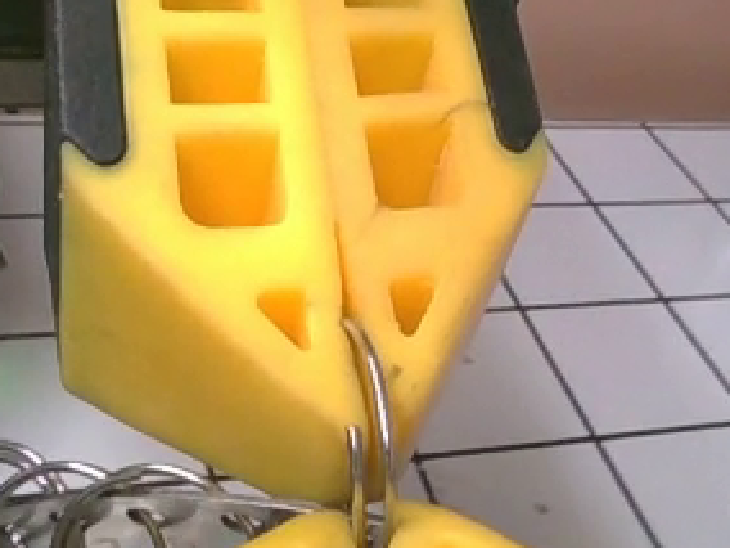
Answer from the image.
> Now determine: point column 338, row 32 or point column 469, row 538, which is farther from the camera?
point column 338, row 32
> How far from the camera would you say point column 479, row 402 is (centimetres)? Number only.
53.9
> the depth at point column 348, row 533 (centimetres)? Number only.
8.7
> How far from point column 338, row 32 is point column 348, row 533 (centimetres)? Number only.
5.1
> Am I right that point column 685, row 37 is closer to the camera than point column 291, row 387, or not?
Nope
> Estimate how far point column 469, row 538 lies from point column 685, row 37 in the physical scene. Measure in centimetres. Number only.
85.3
